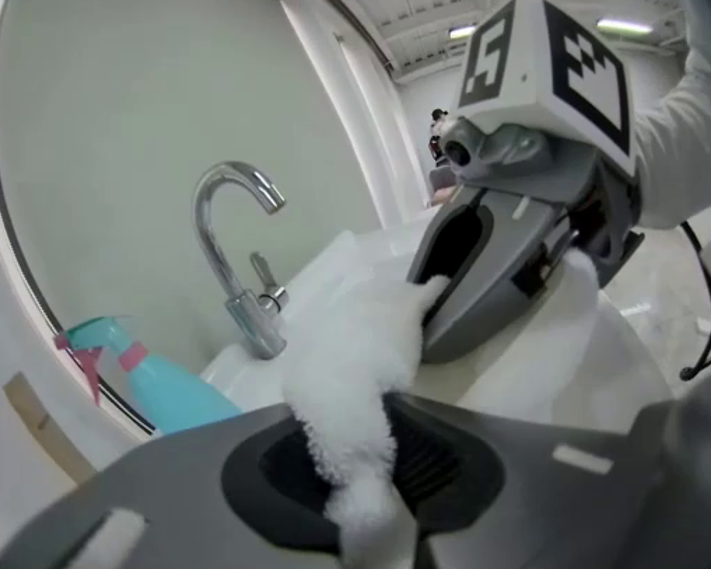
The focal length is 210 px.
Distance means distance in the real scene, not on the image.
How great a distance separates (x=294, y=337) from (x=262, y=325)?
0.228 ft

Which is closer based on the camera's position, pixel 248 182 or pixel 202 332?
pixel 248 182

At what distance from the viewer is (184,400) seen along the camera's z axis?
15.8 cm

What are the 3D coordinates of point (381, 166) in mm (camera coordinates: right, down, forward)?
(180, -811, 1332)

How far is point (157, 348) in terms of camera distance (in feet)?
1.02

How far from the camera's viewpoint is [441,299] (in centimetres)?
10.7

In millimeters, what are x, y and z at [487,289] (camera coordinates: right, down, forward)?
(57, 2, 82)

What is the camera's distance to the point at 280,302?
342 millimetres

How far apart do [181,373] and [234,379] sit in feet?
0.38

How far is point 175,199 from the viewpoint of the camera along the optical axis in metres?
0.38

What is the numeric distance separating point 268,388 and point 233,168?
0.920 ft

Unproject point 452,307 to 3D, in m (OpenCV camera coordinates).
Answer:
(0.047, 0.011, 0.097)

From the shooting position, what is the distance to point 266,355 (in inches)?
11.81

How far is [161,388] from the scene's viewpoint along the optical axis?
0.15 meters

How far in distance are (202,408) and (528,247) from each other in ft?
0.94

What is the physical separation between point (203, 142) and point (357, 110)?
1.15 metres

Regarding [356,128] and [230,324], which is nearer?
[230,324]

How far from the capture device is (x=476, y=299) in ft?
0.28

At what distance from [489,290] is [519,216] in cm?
3.7

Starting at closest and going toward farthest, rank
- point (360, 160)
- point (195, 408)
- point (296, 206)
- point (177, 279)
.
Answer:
point (195, 408), point (177, 279), point (296, 206), point (360, 160)

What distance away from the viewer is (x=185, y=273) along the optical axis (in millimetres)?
388

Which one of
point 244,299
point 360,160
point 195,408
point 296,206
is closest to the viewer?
point 195,408

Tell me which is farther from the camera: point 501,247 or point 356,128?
point 356,128
